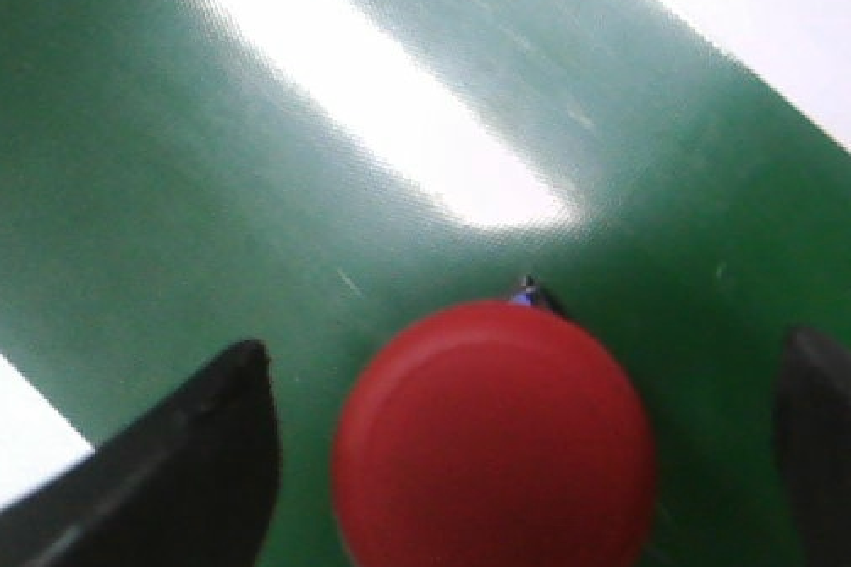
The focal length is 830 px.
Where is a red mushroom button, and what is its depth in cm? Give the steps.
Position in the image: (493, 442)
Edge pixels: (334, 437), (653, 437)
Apparent size = 653 - 334 = 319 px
Real size: about 4.4 cm
Distance = focal length * real size / apparent size = 830 * 4.4 / 319 = 11.4 cm
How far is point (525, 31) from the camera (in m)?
0.177
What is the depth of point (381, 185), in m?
0.174
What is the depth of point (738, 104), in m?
0.174
